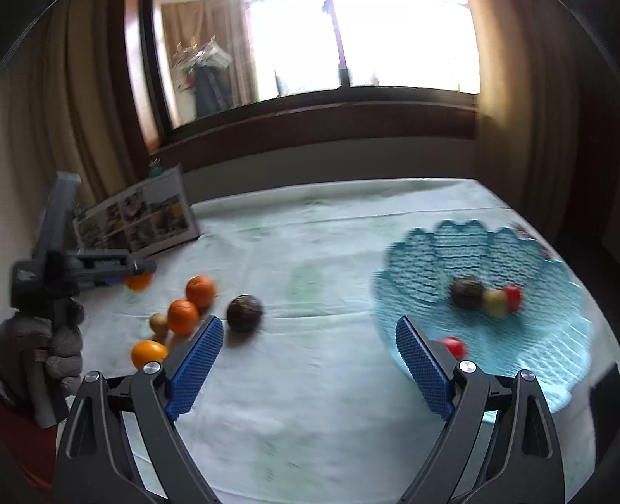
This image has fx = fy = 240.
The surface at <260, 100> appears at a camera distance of 69.6 cm.
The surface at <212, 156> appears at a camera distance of 70.6 cm.
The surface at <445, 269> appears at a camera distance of 22.4 cm.
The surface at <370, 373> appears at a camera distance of 17.2 cm.
